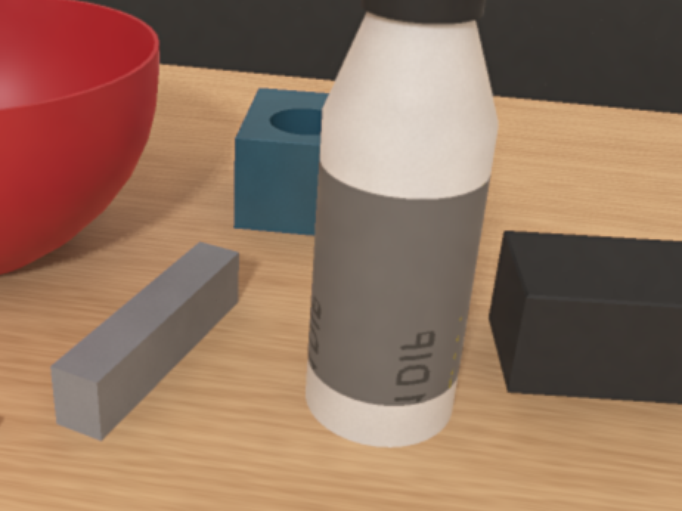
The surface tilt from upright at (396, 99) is 20 degrees.
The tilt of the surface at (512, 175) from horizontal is 0 degrees.
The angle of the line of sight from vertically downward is 60 degrees.
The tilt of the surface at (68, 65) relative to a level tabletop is 77 degrees.
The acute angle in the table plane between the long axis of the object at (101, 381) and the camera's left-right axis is 68 degrees.
